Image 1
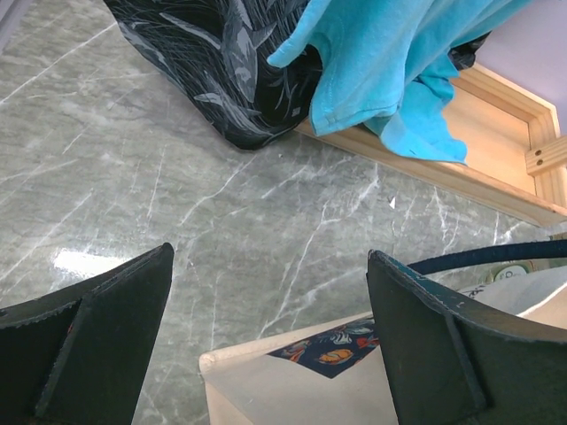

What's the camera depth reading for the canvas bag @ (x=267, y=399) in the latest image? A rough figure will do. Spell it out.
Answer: Two hundred twenty-seven millimetres.
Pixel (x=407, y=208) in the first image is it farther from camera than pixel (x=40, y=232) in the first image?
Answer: Yes.
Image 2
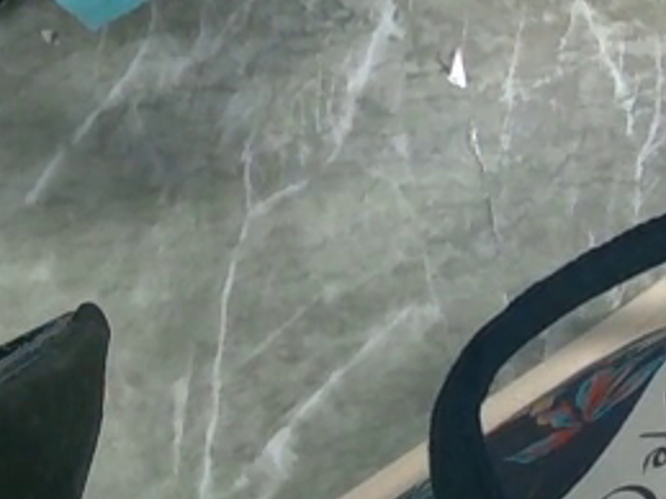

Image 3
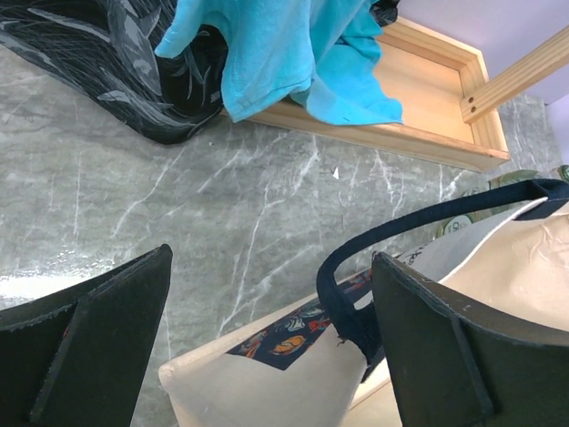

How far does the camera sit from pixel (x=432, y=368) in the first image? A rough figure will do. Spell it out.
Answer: Eighty-four millimetres.
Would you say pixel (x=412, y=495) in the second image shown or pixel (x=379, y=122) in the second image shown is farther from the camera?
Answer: Pixel (x=379, y=122) in the second image shown.
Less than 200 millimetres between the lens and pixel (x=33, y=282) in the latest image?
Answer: No.
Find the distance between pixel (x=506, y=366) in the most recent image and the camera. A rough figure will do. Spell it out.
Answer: Fifty-eight millimetres.
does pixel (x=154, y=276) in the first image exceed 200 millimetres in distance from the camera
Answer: No.
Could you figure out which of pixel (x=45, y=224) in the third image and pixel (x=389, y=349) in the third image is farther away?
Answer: Pixel (x=45, y=224) in the third image.
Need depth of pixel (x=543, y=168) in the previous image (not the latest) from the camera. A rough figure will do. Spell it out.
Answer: Four hundred sixty-five millimetres.
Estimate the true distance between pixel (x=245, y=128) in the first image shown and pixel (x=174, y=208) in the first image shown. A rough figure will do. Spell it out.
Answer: One hundred eighteen millimetres.
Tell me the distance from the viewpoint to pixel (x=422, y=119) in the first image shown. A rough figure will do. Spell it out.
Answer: Five hundred fifty-eight millimetres.
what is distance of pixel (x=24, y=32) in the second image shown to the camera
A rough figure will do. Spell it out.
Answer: Three hundred eighty-eight millimetres.
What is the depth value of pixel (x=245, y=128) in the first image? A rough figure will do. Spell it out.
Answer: Three hundred fifty millimetres.
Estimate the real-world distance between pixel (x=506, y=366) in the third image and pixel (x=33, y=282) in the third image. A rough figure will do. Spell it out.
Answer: Three hundred seventy-six millimetres.
